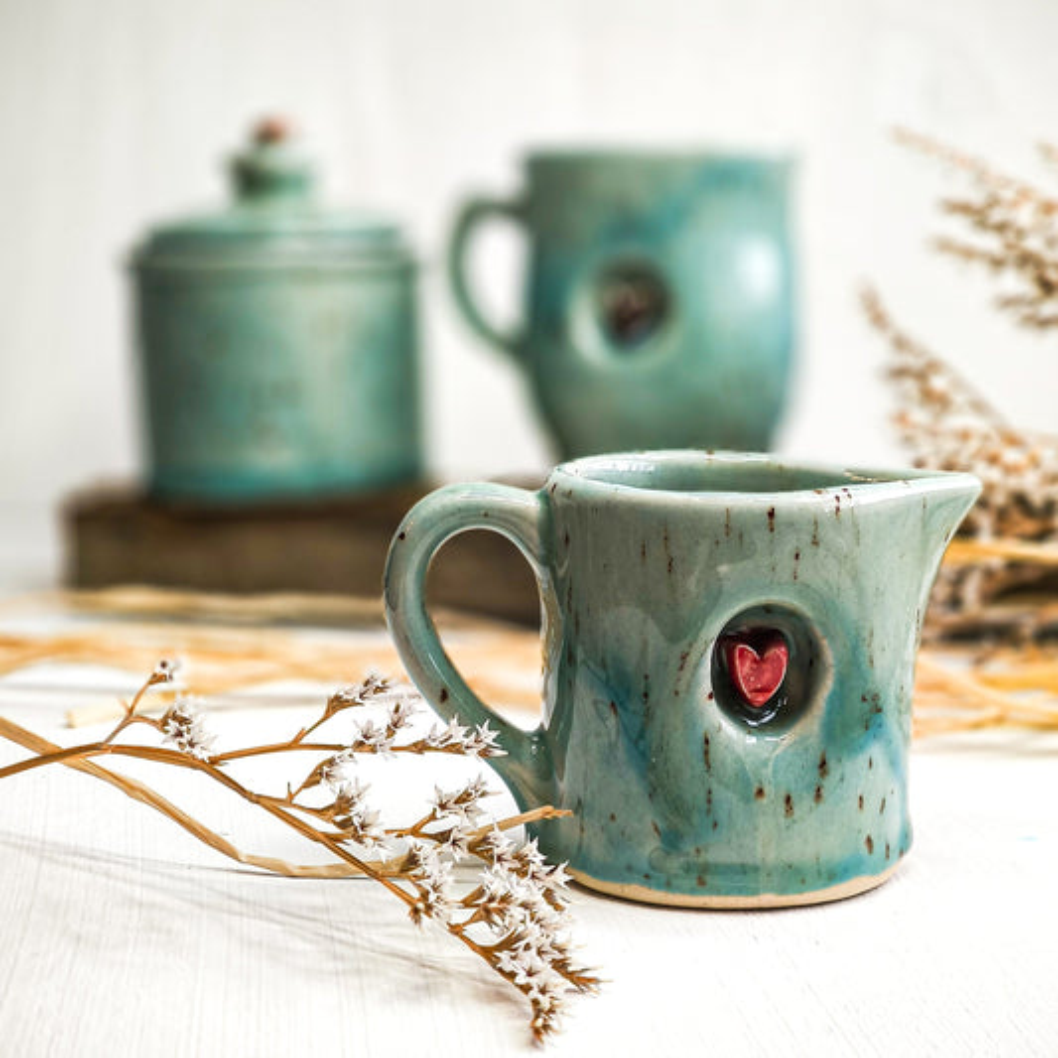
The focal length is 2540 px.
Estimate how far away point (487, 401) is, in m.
1.07
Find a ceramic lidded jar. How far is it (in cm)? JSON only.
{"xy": [278, 340], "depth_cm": 82.3}
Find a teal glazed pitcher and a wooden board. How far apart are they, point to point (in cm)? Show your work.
Teal glazed pitcher: pixel (707, 667), depth ≈ 53.3 cm
Wooden board: pixel (282, 550), depth ≈ 83.0 cm
Gap in the image plane ≈ 12.0 cm
Depth gap = 83.0 − 53.3 = 29.7 cm
Total distance = √(gap in the image plane² + depth gap²) = √(12.0² + 29.7²) = 32.0 cm
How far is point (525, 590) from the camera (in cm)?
79.7
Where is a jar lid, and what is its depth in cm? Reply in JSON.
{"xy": [272, 219], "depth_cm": 82.0}
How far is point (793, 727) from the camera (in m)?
0.54
